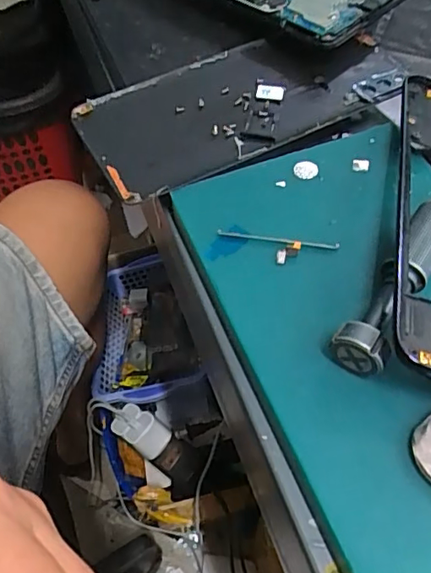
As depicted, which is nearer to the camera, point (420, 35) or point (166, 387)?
point (420, 35)

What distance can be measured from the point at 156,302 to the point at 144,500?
0.984ft

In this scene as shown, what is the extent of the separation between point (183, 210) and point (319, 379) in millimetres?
89

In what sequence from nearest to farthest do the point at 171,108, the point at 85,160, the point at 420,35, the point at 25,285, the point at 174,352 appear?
the point at 171,108 < the point at 420,35 < the point at 25,285 < the point at 174,352 < the point at 85,160

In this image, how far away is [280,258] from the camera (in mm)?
200

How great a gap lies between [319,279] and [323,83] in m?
0.116

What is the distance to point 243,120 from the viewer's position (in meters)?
0.245

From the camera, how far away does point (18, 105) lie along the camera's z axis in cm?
87.7

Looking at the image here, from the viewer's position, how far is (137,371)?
73.7 cm

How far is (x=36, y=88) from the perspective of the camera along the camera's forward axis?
2.785ft

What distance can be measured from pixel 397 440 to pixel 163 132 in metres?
0.164

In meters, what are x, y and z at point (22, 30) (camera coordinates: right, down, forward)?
(-0.281, -0.372, 0.766)

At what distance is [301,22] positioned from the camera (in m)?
0.260

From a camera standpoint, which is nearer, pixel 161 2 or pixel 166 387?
pixel 161 2

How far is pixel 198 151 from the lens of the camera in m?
0.235

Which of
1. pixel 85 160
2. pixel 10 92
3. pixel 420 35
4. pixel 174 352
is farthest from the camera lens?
pixel 85 160

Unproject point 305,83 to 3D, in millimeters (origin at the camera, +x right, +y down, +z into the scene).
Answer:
(44, -100, 262)

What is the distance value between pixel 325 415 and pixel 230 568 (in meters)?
0.736

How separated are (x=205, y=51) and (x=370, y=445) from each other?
0.211m

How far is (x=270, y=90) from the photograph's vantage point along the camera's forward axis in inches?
9.99

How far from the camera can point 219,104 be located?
252mm

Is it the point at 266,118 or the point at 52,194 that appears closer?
the point at 266,118

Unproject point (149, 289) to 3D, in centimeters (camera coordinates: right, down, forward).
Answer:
(-10.3, 0.4, 81.1)
